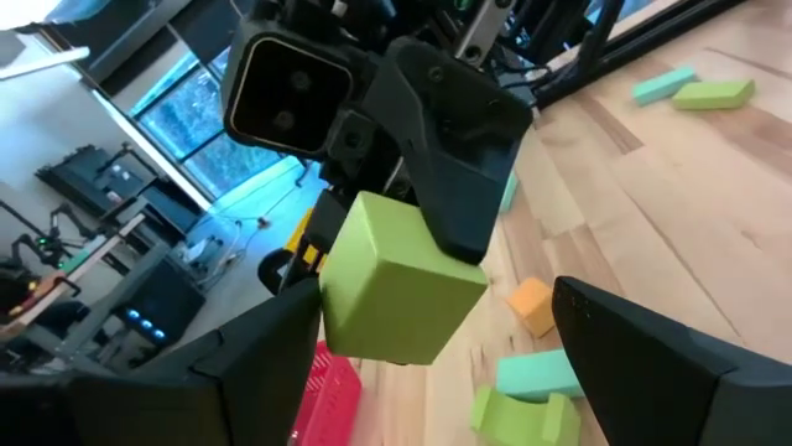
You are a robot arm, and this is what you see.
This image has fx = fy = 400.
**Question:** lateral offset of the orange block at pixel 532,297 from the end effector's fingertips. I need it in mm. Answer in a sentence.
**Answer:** The lateral move that lines the hand up with the orange block at pixel 532,297 is 93 mm right.

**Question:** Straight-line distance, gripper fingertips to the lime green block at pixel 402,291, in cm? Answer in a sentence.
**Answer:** The Euclidean distance from the gripper fingertips to the lime green block at pixel 402,291 is 1.8 cm.

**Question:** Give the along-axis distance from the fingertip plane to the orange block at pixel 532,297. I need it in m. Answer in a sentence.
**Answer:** Ignoring sideways offset, the orange block at pixel 532,297 is ahead of the fingertips along the tool axis by 0.179 m.

